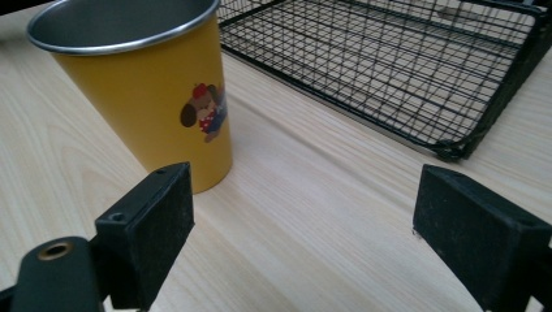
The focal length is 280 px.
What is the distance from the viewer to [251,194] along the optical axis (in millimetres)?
195

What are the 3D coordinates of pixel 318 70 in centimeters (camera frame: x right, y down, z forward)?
(4.4, -8.7, 28.9)

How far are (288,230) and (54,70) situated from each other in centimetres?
33.6

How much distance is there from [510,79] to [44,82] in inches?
16.18

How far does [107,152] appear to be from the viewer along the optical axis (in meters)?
0.230

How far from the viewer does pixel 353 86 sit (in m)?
0.267

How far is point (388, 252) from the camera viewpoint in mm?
163

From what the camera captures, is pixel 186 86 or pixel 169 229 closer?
pixel 169 229

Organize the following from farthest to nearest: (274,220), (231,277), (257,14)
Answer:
(257,14) → (274,220) → (231,277)

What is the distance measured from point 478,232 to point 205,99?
0.418ft

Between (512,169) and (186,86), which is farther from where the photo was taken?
(512,169)

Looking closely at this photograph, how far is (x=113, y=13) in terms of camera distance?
0.162 meters

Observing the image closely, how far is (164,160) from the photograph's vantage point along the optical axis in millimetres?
166

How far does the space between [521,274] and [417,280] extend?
101mm

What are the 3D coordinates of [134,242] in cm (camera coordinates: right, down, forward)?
(-3.0, 1.9, 6.1)

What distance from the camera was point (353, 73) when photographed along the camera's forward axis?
28.2cm

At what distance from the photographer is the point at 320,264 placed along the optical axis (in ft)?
0.526

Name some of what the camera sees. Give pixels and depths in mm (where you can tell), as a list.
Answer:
- cup (142, 83): 123 mm
- basket (417, 72)
